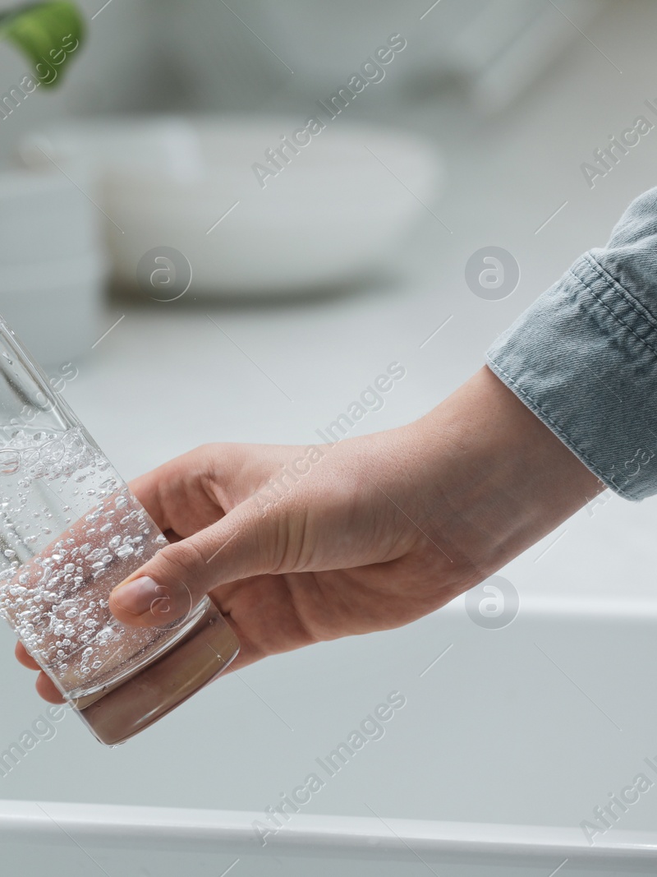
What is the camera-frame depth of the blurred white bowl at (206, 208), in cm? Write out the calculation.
Edge pixels: (20, 158), (441, 158)
Real size parallel to the image plane ~ 27.9 cm
Size in the image = 441 - 20 = 421 px
Focal length ~ 3700 px
Depth = focal length * real size / size in the image = 3700 * 27.9 / 421 = 245.2 cm
